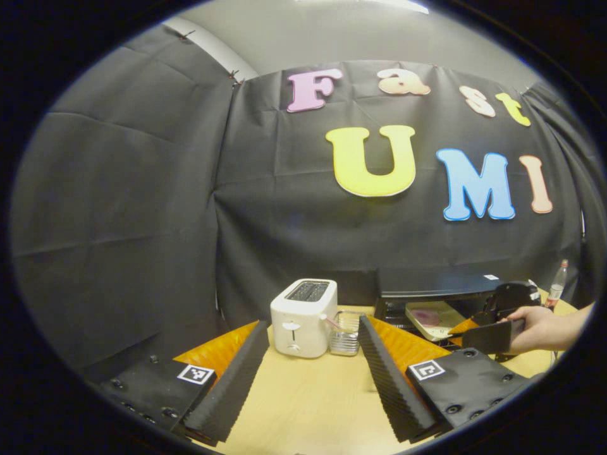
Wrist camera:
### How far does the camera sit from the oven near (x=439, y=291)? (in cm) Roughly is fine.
35

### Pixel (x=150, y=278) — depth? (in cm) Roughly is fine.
52

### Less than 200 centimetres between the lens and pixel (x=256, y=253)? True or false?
true

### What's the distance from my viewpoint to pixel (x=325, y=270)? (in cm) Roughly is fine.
77

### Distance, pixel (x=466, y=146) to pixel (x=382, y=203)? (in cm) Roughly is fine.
50

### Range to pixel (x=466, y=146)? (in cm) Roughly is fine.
58

